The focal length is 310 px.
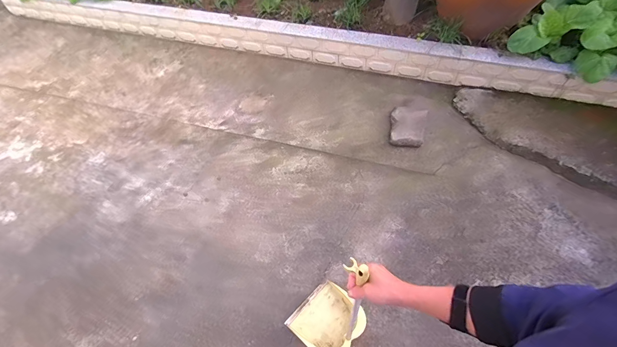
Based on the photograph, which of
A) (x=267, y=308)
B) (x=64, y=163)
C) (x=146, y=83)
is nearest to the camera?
(x=267, y=308)

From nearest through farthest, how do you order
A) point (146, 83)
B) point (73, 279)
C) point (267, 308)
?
point (267, 308)
point (73, 279)
point (146, 83)

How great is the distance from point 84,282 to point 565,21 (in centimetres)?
285.3

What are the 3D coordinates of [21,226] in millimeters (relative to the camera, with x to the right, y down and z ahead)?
(-1584, 290, 1715)

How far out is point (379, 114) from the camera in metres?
1.977

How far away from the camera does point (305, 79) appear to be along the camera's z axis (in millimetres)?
2278

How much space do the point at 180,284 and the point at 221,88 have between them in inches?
55.18

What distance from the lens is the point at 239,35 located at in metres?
2.348

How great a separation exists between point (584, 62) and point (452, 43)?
27.32 inches

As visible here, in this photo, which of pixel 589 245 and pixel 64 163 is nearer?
pixel 589 245

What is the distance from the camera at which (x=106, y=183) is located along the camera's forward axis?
183.8 cm

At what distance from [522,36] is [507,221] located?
43.21 inches

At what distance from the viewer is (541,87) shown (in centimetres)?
185.0

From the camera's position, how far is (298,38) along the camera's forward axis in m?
2.243

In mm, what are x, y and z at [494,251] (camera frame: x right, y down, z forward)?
(855, 356, 1426)

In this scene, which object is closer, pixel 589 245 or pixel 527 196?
pixel 589 245

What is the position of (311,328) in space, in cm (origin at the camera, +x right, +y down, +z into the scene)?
(1.2, 61.1, 122.7)

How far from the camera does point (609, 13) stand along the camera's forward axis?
1666mm

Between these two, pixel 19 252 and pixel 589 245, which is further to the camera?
pixel 19 252

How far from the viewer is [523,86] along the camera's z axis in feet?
6.209

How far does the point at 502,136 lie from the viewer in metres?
1.784

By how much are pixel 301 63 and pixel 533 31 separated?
4.733 ft

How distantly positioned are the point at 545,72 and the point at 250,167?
5.919 feet
